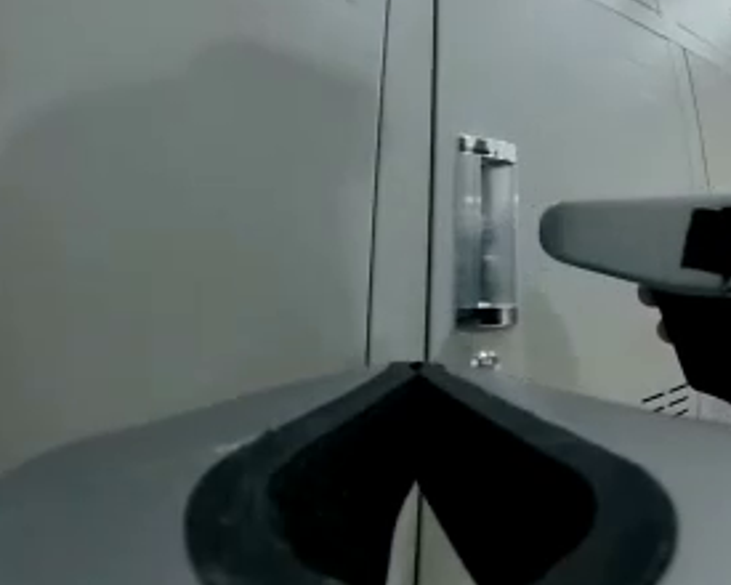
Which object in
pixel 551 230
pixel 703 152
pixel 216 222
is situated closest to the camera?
pixel 551 230

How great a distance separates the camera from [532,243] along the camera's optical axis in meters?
0.23

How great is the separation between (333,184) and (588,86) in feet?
0.68

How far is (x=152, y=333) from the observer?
17.1 centimetres

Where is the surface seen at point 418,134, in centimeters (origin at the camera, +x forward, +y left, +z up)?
(19.9, -2.8, 8.3)

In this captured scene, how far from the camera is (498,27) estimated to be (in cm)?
21.1

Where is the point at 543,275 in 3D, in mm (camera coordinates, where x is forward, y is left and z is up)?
(228, -106, 7)

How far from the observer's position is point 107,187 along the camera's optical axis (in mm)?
159

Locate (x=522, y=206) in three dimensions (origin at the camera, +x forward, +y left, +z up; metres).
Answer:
(0.221, -0.093, 0.048)

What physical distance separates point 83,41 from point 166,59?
0.04 m

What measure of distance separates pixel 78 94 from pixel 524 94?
249 millimetres

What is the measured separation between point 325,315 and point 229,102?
11.0 centimetres

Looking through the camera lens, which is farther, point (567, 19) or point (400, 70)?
point (567, 19)

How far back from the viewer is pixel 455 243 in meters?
0.21

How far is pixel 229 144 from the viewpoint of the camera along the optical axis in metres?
0.17

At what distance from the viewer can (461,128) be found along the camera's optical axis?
0.678 feet

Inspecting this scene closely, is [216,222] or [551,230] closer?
[551,230]

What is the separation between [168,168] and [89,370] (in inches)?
3.75

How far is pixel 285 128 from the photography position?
0.18 m

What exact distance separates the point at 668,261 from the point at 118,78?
241 millimetres

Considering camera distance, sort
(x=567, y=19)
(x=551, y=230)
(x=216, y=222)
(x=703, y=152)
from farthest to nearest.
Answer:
(x=703, y=152), (x=567, y=19), (x=216, y=222), (x=551, y=230)

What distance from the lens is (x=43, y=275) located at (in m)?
0.15

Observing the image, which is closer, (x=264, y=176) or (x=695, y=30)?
(x=264, y=176)
